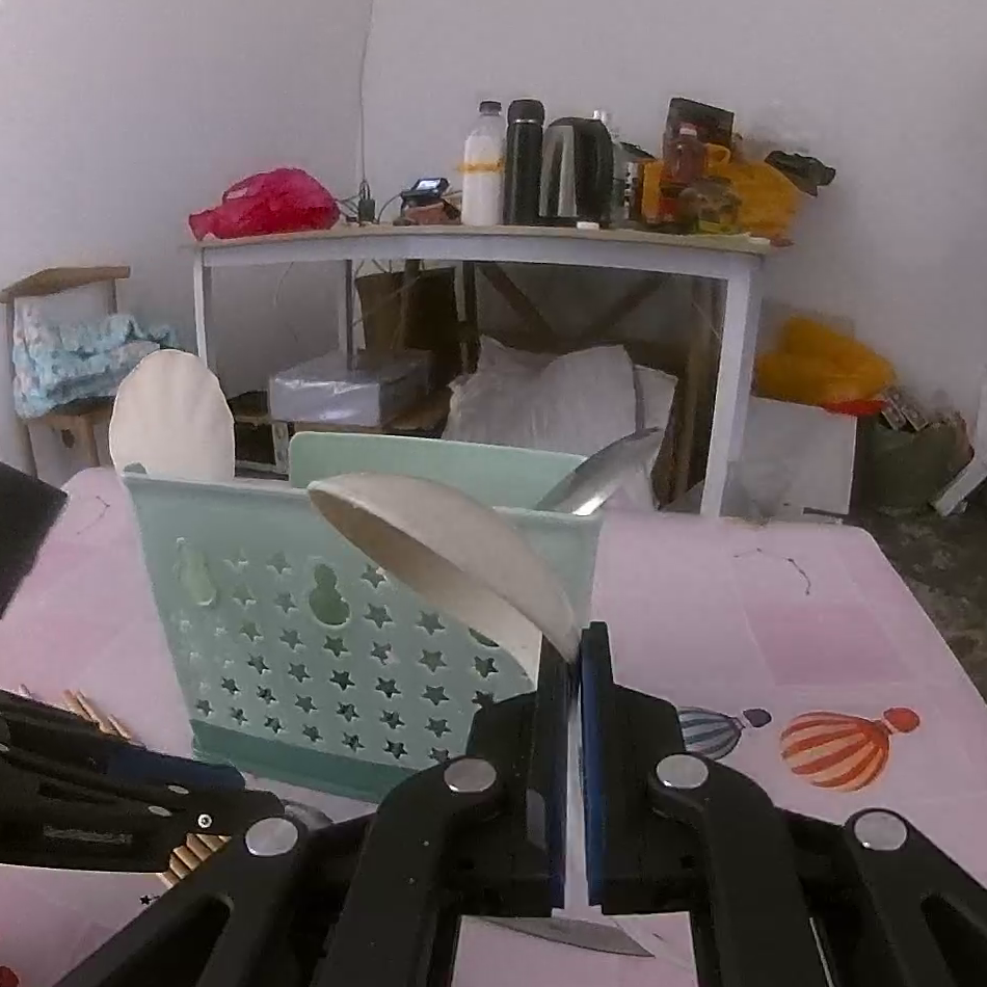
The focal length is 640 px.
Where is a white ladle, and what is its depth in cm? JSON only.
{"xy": [452, 566], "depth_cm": 11.2}
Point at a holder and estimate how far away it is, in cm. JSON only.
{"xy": [327, 629], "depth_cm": 21.3}
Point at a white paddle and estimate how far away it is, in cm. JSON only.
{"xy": [170, 420], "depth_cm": 23.3}
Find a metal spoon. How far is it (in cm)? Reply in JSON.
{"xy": [606, 473], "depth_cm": 20.3}
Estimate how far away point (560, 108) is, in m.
1.987
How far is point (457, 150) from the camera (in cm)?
215.5
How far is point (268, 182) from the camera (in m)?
1.135
